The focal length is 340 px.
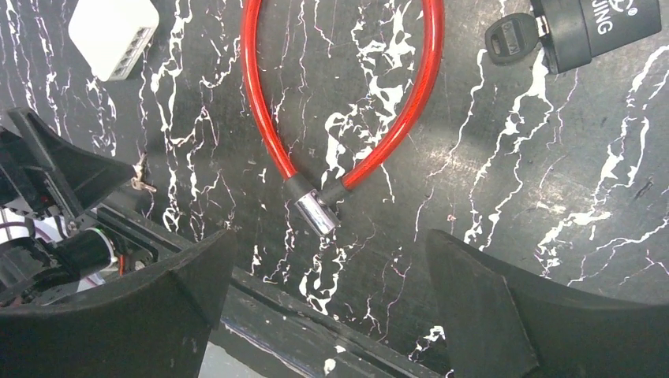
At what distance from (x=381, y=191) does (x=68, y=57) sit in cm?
42.1

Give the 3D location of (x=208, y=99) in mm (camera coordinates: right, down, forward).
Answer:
(-127, -94, 343)

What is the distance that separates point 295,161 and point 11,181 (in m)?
0.235

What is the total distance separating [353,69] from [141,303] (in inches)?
9.34

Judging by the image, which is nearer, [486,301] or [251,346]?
[486,301]

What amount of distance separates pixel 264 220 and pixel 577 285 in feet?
0.926

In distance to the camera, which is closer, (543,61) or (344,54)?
(543,61)

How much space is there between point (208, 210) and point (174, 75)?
151 mm

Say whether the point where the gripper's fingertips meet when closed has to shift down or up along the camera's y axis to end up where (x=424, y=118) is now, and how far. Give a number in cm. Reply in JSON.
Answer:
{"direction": "up", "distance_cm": 7.4}

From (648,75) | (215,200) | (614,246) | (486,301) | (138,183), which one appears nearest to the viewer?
(486,301)

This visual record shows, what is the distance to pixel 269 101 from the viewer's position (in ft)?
1.029

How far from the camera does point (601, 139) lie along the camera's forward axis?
21.8cm

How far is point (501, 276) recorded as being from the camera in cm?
8.9

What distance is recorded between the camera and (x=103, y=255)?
48.0cm

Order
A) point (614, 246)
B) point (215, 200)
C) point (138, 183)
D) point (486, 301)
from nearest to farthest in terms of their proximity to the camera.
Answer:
point (486, 301) < point (614, 246) < point (215, 200) < point (138, 183)

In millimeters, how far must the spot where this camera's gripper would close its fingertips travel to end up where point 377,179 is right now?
154

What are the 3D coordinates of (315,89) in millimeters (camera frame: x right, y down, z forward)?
(-17, -88, 291)

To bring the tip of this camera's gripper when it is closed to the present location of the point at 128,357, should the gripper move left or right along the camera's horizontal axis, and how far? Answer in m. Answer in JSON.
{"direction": "left", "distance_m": 0.036}

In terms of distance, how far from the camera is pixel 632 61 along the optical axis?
19.9 cm

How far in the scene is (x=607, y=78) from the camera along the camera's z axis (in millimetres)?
207

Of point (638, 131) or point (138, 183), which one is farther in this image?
point (138, 183)

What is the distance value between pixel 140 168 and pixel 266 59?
0.237 m

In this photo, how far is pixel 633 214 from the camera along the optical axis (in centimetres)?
22.4

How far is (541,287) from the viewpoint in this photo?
79mm

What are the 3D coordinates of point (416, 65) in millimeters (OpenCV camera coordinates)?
(60, -93, 250)

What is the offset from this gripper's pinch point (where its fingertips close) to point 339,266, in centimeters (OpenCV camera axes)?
(1.2, 5.7, 19.4)

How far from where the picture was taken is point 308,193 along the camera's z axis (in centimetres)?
30.6
